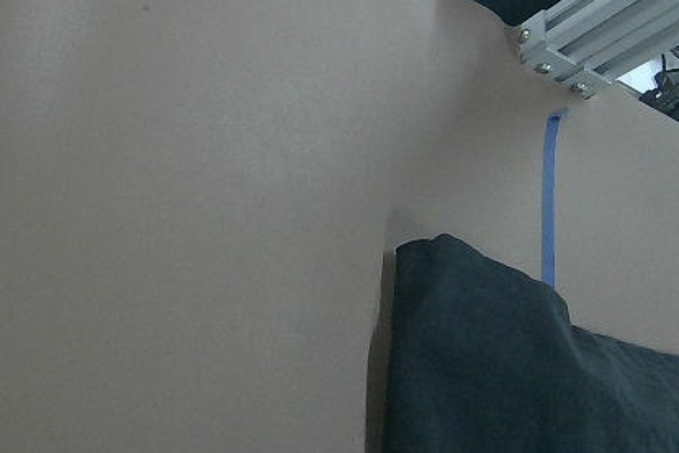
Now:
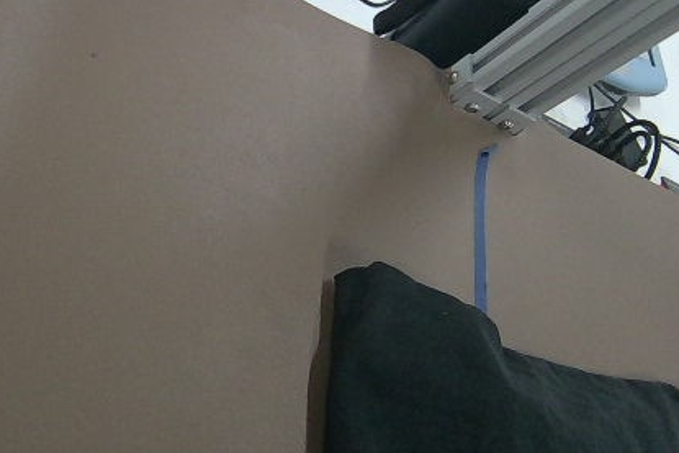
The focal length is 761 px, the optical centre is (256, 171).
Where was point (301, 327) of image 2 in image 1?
[362, 302]
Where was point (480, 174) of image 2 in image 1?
[550, 140]
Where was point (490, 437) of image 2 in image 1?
[557, 420]
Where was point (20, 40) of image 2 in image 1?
out of view
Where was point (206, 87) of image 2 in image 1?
[263, 44]
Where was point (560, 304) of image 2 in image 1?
[631, 280]
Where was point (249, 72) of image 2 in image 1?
[308, 28]
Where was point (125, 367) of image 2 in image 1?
[179, 341]
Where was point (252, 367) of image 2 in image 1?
[311, 343]
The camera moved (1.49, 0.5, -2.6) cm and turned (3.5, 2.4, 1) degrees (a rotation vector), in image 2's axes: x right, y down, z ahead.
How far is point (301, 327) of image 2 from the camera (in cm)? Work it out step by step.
Same point in image 1: (362, 302)
Lens distortion: small
With the camera's turn undone = (362, 302) rotated by (-3.5, -2.4, -1) degrees = (333, 348)
Parallax in x = 333 - 301 = 32 px
Pixels from centre = 333 - 256 = 77 px
Depth = (focal length · move right - pixels from centre · move ahead) / parallax = (761 · 1.49 - 77 · (-2.6)) / 32 = (1133.89 - (-200.2)) / 32 = 1334.09 / 32 = 41.7 cm
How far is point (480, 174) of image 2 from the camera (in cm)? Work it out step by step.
Same point in image 1: (550, 140)
Lens distortion: small
With the camera's turn undone = (550, 140) rotated by (-3.5, -2.4, -1) degrees = (514, 182)
Parallax in x = 514 - 480 = 34 px
Pixels from centre = 514 - 256 = 258 px
Depth = (focal length · move right - pixels from centre · move ahead) / parallax = (761 · 1.49 - 258 · (-2.6)) / 34 = (1133.89 - (-670.8)) / 34 = 1804.69 / 34 = 53.1 cm
